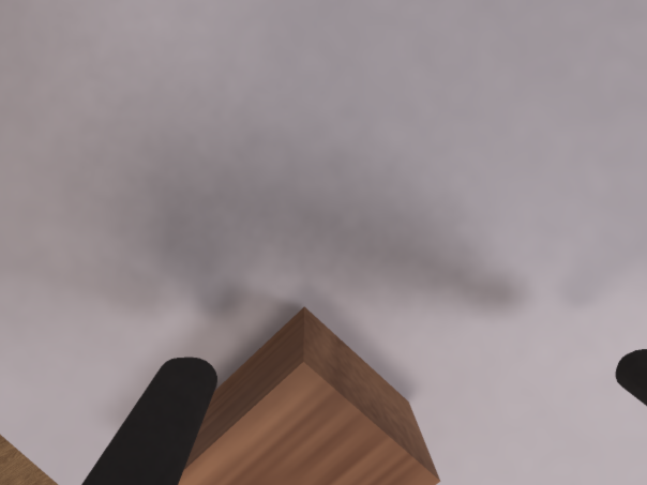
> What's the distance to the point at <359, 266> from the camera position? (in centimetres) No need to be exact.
Estimated at 11 cm.
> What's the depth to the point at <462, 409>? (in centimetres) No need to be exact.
That's 12 cm.
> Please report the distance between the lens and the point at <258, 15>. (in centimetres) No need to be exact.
Looks like 9 cm.
